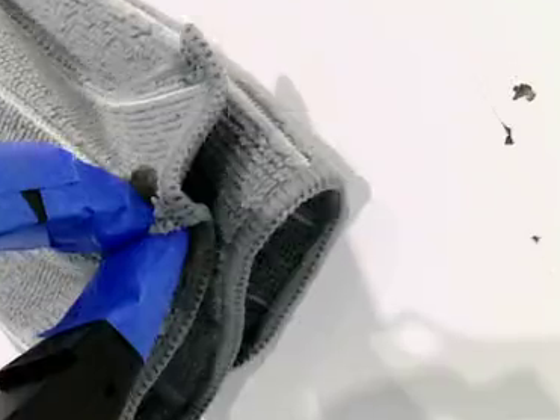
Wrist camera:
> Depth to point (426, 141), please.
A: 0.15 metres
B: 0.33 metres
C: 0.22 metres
A
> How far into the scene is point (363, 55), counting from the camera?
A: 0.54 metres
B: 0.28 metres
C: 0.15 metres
C
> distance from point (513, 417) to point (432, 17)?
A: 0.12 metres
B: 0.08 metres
B
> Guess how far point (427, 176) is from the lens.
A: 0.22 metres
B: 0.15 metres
B
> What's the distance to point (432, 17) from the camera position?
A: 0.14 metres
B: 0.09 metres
A
